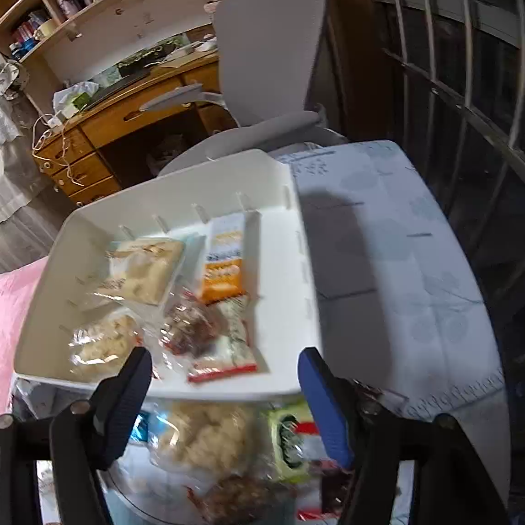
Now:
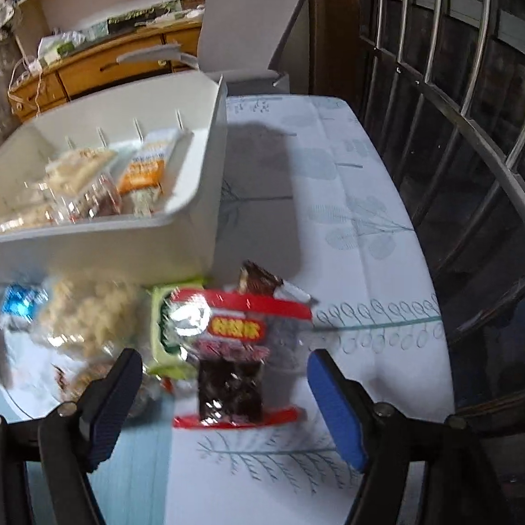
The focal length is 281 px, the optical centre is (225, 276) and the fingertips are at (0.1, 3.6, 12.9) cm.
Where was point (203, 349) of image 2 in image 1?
[324, 466]
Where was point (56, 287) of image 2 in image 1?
[172, 421]
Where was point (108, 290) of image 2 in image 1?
[223, 416]
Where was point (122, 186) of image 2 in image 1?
[205, 293]
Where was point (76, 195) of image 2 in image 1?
[156, 305]
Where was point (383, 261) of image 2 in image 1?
[459, 343]
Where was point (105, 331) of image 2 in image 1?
[232, 457]
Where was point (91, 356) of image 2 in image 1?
[219, 477]
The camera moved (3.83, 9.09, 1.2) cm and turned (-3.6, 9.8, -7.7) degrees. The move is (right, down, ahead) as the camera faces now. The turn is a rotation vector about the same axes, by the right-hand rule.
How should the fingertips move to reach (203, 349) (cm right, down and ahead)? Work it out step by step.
Same point in image 1: (324, 466)
Lens distortion: too large to triangulate
Depth by eye ≈ 16.7 cm
Right of the camera = (x − centre x) × depth ÷ focal length = (203 − 225) × 16.7 ÷ 281 = -1.3 cm
Down from the camera = (y − centre y) × depth ÷ focal length = (349 − 276) × 16.7 ÷ 281 = 4.3 cm
Offset = (right, down, depth) − fingertips = (-1.3, 4.3, 16.7) − (0.1, 3.6, 12.9) = (-1.4, 0.7, 3.8) cm
Between the fingers? no
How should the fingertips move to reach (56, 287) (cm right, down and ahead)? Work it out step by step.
Same point in image 1: (172, 421)
Lens distortion: too large to triangulate
Depth by eye ≈ 19.9 cm
Right of the camera ≈ -13.8 cm
Down from the camera ≈ 0.9 cm
Offset = (right, down, depth) − fingertips = (-13.8, 0.9, 19.9) − (0.1, 3.6, 12.9) = (-13.9, -2.7, 7.0) cm
Between the fingers? no
